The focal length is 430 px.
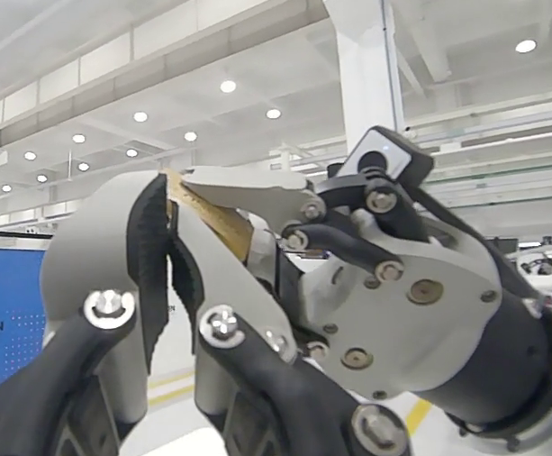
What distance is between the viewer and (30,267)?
6.613ft

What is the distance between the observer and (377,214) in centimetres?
18.4

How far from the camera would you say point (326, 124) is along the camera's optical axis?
5939mm

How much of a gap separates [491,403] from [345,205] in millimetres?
111

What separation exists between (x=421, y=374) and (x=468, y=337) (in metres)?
0.025

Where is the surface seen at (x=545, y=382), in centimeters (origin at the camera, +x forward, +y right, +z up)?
(21.3, 11.8, -6.8)

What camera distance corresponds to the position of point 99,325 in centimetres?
9.0

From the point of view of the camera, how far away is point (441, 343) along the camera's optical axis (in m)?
0.193

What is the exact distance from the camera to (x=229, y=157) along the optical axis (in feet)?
20.975

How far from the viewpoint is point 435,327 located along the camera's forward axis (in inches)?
7.49

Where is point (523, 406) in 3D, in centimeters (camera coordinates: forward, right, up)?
(21.3, 10.9, -7.9)

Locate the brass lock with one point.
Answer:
[222,224]

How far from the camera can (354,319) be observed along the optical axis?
187 millimetres
